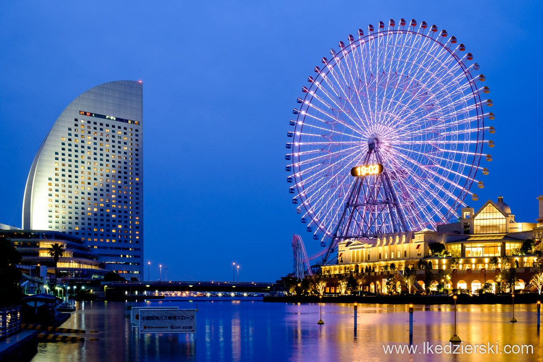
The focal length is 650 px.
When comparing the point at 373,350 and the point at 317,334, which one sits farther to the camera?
the point at 317,334

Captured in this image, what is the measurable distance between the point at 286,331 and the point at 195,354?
18.1 m

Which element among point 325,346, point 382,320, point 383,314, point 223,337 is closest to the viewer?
point 325,346

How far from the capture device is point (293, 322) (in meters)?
65.2

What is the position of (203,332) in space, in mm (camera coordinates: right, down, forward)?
(-5380, 12005, 51562)

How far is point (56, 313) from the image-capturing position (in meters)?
71.9

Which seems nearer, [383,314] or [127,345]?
[127,345]

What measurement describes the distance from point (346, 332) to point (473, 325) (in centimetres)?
1198

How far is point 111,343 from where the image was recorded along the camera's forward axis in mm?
40500

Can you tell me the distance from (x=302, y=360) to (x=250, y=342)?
10643mm

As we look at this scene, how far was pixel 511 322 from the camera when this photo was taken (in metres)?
57.7

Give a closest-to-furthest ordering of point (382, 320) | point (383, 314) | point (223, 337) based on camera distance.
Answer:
point (223, 337) < point (382, 320) < point (383, 314)

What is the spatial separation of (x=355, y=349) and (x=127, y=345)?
13.6 meters

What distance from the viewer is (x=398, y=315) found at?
73.8m

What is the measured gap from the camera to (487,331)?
47406mm

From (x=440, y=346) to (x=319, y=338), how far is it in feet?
32.9

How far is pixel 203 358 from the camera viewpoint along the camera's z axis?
3369cm

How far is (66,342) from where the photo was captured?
40469mm

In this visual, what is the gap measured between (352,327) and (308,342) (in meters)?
12.9

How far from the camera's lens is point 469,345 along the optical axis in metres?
37.7

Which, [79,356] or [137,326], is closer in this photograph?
[79,356]

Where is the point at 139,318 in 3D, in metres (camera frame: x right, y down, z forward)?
(-8.70, 9.06, 43.00)

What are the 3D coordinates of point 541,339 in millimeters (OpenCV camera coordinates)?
(16842, 9878, 40781)
